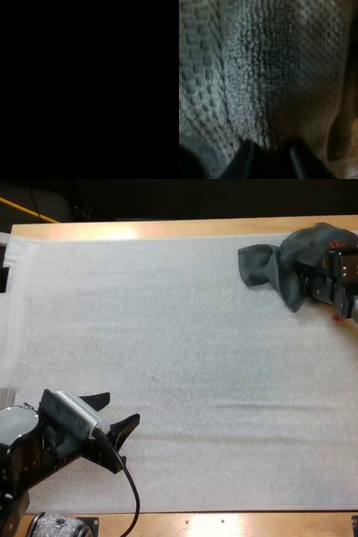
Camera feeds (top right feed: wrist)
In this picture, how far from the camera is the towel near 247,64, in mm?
About 115 millimeters.

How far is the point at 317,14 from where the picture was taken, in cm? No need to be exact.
About 11 centimeters.

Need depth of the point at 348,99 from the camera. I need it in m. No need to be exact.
About 0.16 meters.

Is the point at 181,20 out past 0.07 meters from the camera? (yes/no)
Yes.

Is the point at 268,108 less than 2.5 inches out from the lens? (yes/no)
No.

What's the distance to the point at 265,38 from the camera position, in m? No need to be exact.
About 0.11 meters.

